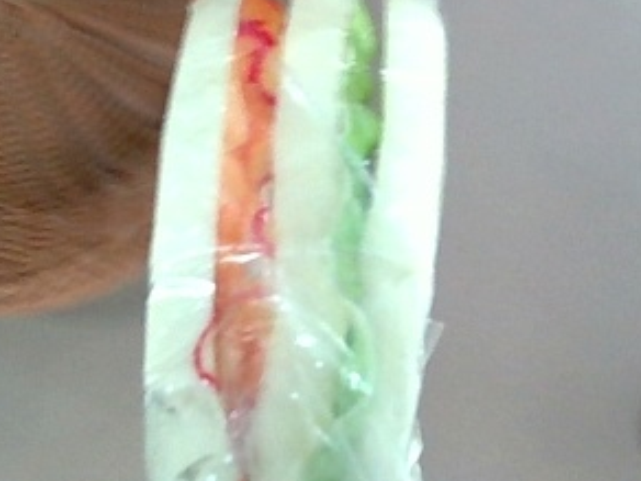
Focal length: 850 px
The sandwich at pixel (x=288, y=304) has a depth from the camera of 11.6 centimeters.
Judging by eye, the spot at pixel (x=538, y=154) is 39.2 centimeters from the camera.
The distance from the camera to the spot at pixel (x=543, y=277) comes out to 41.1 centimeters.
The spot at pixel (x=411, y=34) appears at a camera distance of 13.4 centimeters.
